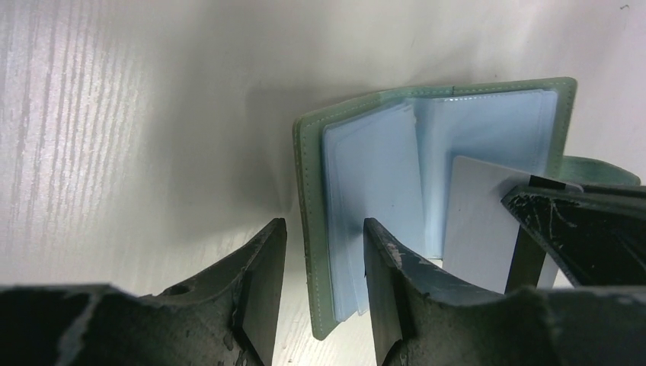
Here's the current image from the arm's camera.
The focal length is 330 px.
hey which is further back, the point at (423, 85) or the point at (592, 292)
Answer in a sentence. The point at (423, 85) lies farther out.
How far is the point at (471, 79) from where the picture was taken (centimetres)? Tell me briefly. 18 cm.
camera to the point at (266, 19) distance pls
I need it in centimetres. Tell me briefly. Depth: 13 cm.
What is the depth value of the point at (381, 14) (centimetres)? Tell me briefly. 15 cm from the camera.
